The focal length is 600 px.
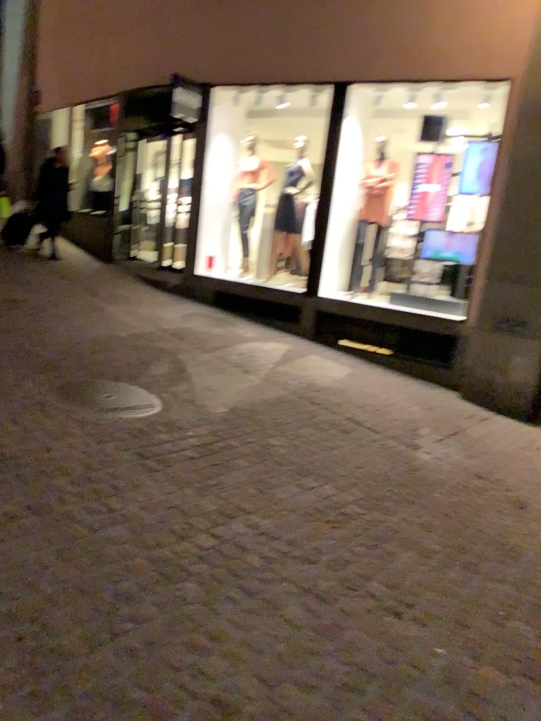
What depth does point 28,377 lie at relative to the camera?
390cm

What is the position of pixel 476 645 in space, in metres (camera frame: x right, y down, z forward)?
(0.78, 1.11, 2.26)

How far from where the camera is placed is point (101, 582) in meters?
2.05

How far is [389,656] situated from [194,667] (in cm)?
70

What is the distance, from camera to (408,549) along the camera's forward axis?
9.52 ft

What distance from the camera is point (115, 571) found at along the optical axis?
212 cm

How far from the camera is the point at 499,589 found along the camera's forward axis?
2754 mm

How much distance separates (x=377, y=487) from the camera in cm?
359

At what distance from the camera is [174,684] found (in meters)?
1.70

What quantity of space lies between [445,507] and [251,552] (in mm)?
1547

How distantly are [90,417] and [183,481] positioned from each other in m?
0.85

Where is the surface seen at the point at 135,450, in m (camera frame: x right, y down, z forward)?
(-0.72, 0.53, 3.22)

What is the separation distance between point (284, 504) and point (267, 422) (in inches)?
49.0

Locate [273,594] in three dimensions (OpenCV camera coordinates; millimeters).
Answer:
(14, 910, 2242)

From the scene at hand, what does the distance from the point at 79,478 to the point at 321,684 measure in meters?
1.44

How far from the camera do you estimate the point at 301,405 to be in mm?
4871

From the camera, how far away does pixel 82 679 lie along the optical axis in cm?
163

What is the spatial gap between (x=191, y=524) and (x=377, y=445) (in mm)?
2129
